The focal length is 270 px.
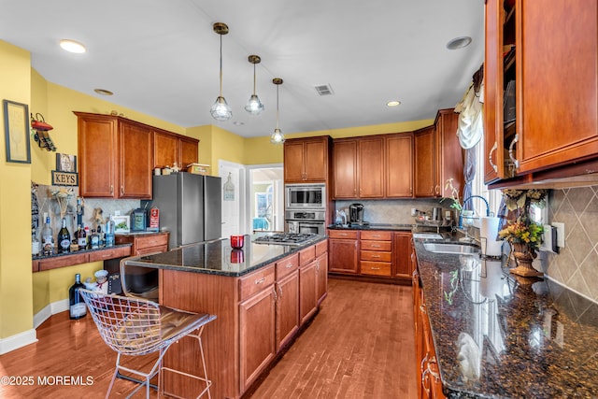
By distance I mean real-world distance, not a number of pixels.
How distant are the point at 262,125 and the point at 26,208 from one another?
10.6ft

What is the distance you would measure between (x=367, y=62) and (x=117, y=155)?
10.6 feet

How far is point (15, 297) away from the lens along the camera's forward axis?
237 centimetres

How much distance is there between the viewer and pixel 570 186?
120 centimetres

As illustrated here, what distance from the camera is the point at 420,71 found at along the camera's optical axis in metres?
2.82

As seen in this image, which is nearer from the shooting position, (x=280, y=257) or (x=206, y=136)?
(x=280, y=257)

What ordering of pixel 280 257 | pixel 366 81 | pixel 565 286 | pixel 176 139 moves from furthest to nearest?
1. pixel 176 139
2. pixel 366 81
3. pixel 280 257
4. pixel 565 286

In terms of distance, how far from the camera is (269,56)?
2.53m

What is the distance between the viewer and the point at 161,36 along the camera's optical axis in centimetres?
223

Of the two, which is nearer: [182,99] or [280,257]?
[280,257]

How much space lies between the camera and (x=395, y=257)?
163 inches

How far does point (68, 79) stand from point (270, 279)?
3.21 meters

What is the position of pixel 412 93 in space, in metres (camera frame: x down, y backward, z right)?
(-1.32, -3.38, 1.42)

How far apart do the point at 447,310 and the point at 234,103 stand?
11.5 ft

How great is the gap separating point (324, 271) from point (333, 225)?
152 centimetres

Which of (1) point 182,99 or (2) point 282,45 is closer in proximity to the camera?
(2) point 282,45

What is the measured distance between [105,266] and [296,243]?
2736mm

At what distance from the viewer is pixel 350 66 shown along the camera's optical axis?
8.96 ft

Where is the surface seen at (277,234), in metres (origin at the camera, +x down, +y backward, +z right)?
(0.40, -3.12, -0.24)

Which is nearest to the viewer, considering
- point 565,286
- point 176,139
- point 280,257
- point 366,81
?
point 565,286

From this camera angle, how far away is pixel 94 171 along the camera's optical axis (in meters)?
3.36

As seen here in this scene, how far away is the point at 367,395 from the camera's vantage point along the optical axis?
1805 millimetres

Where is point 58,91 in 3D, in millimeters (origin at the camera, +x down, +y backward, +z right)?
(-1261, -3158, -2798)
